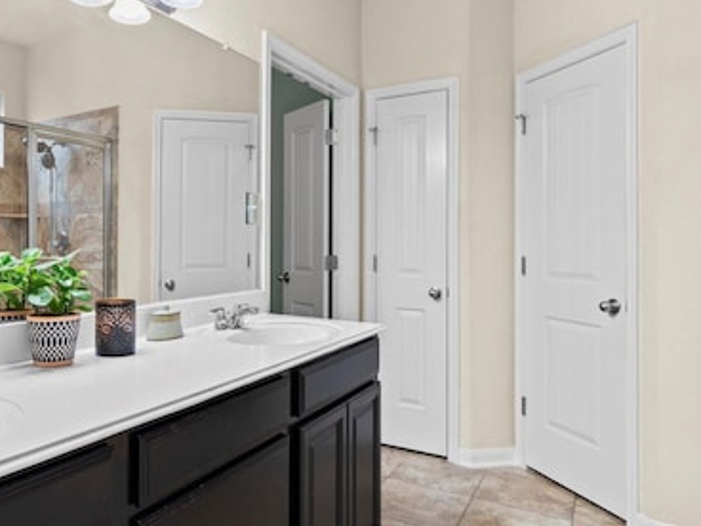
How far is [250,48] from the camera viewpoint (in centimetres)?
229

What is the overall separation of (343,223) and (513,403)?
1318 millimetres

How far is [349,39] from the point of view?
3221 mm

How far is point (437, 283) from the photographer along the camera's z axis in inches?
127

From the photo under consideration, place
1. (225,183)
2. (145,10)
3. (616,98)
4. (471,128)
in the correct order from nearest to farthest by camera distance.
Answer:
(145,10) → (225,183) → (616,98) → (471,128)

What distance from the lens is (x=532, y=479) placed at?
305 cm

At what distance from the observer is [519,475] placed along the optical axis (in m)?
3.09

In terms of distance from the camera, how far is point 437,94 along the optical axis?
3.18 metres

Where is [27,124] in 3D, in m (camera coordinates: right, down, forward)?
(-0.83, -0.35, 1.31)

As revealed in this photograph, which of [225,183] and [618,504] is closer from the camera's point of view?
[225,183]

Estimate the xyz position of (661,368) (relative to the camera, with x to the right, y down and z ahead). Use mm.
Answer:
(1217, 419, 2529)

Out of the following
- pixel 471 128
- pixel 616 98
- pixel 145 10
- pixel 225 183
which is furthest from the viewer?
pixel 471 128

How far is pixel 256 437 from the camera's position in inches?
54.6

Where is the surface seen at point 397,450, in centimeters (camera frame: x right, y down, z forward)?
(24, 106, 334)

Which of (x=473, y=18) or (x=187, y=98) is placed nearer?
(x=187, y=98)

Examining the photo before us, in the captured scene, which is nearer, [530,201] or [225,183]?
[225,183]

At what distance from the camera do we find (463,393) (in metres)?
3.21

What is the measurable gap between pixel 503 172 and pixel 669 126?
84 cm

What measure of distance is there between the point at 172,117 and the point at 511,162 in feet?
6.48

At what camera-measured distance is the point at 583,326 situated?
112 inches

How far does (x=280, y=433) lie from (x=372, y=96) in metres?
2.34

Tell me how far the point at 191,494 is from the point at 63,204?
0.82m

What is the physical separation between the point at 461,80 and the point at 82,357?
2481 mm
